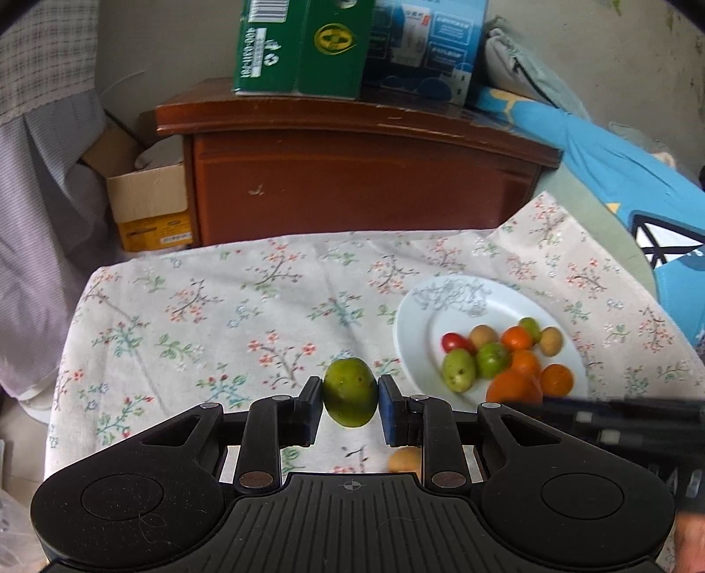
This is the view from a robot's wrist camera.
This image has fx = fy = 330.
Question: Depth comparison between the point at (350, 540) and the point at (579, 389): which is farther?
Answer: It would be the point at (579, 389).

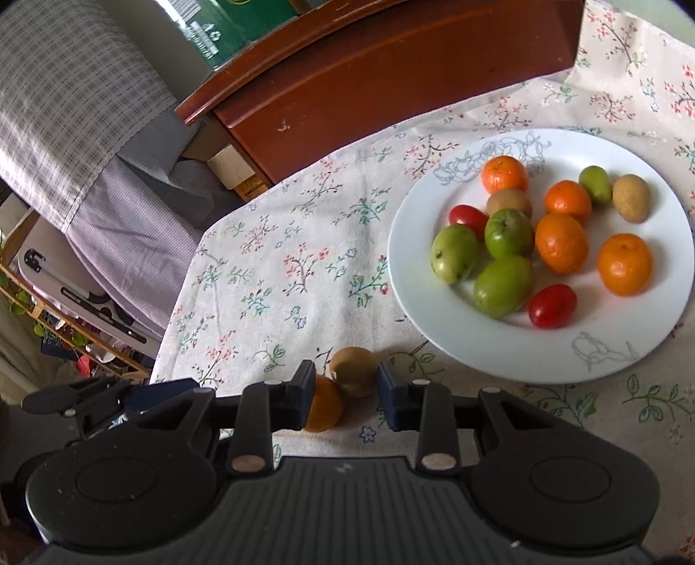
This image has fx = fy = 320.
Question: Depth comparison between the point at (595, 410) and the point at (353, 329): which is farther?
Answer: It would be the point at (353, 329).

